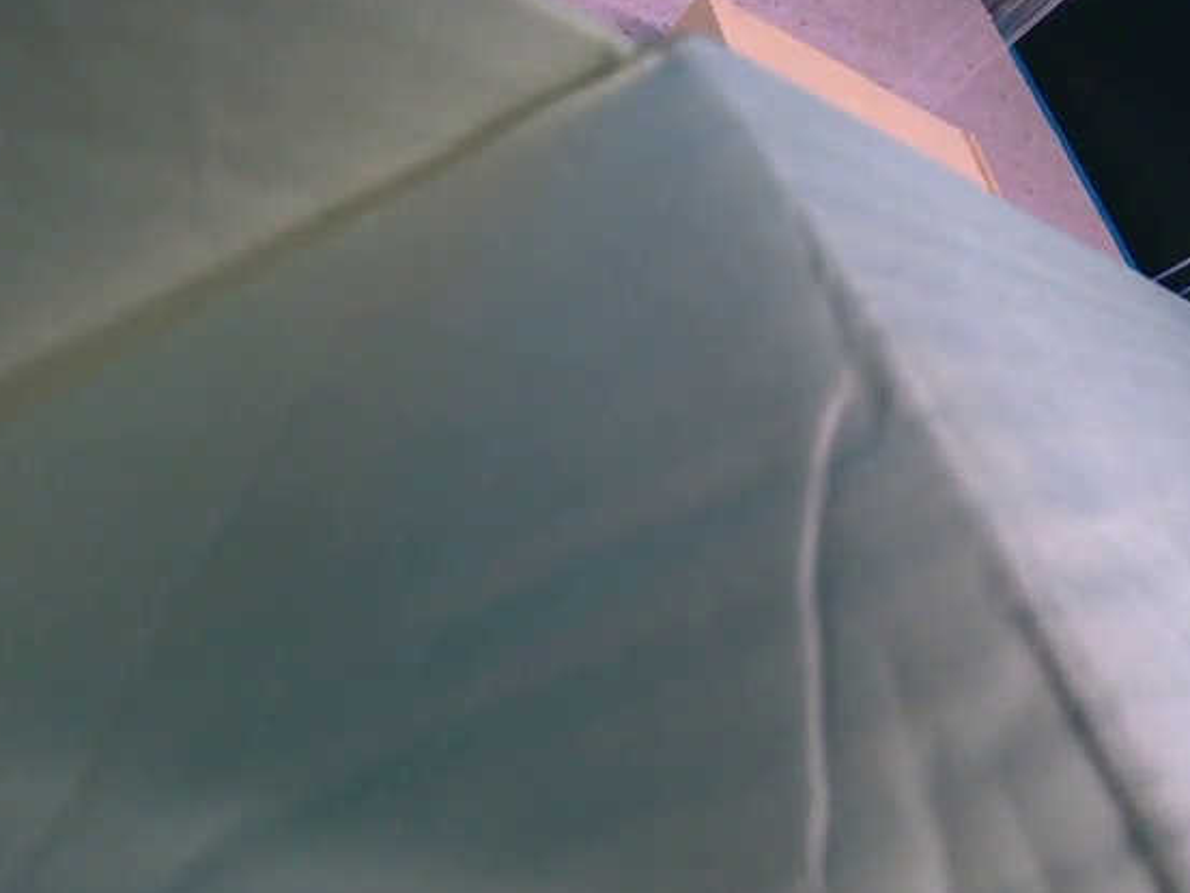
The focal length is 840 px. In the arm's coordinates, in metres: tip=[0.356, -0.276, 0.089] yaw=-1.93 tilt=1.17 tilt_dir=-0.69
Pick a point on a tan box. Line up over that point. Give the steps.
Tan box: pixel (713, 16)
Going straight down, the gripper lands at: (397, 863)
Error right in the picture ≈ 0.037 m
Error up in the picture ≈ 0.242 m
Picture right, in the arm's axes = (cos(yaw), sin(yaw)) = (cos(-1.93), sin(-1.93)) = (-0.352, -0.936)
Picture up, in the arm's axes = (-sin(yaw), cos(yaw)) = (0.936, -0.352)
Move = error right * picture right + error up * picture up = 0.037 * (-0.352, -0.936) + 0.242 * (0.936, -0.352) = (0.213, -0.120) m
New position = tip + move = (0.356, -0.276) + (0.213, -0.120) = (0.569, -0.396) m
Distance to move = sqrt(0.213^2 + (-0.120)^2) = 0.244 m
Lined up before moving (within 0.02 m)? 0.244 >= 0.02, so no
